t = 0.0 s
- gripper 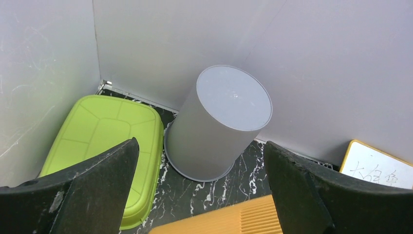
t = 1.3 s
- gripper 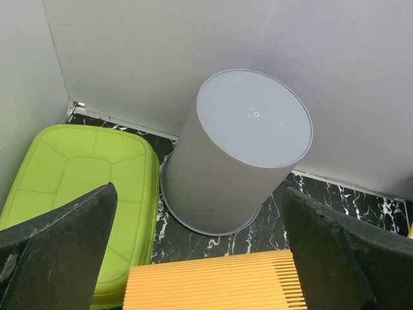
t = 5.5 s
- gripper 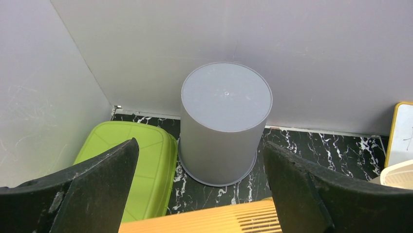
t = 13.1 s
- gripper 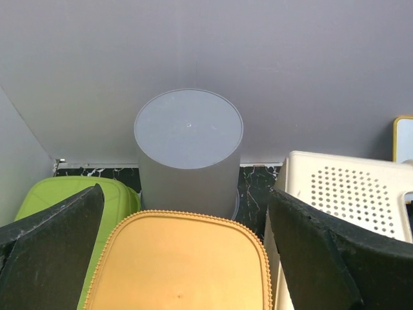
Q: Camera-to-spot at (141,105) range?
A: Approx. 63.1 cm.
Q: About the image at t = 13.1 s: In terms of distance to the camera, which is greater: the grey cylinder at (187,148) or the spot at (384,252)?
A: The grey cylinder at (187,148).
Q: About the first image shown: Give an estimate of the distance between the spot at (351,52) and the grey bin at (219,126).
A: Approx. 38.5 cm.
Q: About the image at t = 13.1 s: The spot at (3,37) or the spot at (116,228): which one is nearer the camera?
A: The spot at (116,228).
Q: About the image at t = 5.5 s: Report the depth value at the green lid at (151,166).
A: Approx. 55.1 cm.
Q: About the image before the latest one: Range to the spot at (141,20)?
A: Approx. 48.1 cm.
